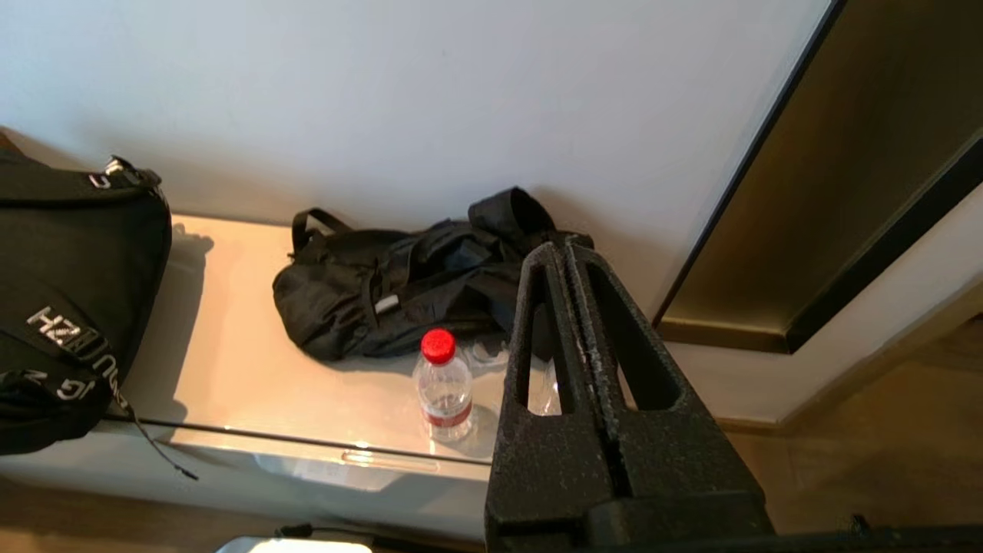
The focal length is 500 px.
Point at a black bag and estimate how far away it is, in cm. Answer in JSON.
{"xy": [83, 220], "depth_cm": 63.8}
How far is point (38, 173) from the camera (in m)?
0.64
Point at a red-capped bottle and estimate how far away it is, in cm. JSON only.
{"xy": [441, 373], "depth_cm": 52.6}
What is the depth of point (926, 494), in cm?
162.9
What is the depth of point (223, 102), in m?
0.69
